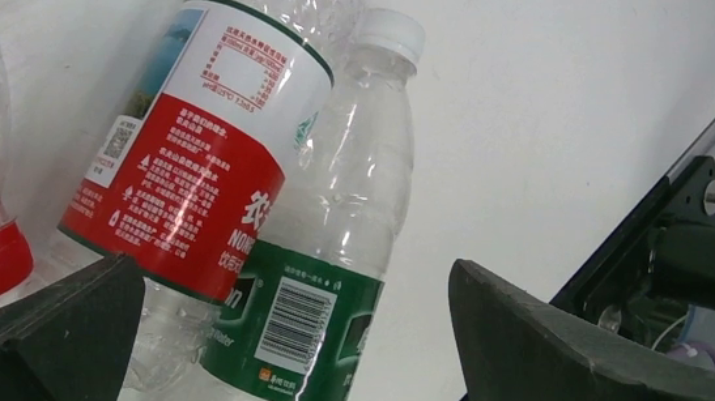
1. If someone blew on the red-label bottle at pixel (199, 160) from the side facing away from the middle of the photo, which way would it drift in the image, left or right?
right
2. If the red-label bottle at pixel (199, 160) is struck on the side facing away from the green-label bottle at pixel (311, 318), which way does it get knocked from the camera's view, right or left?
right
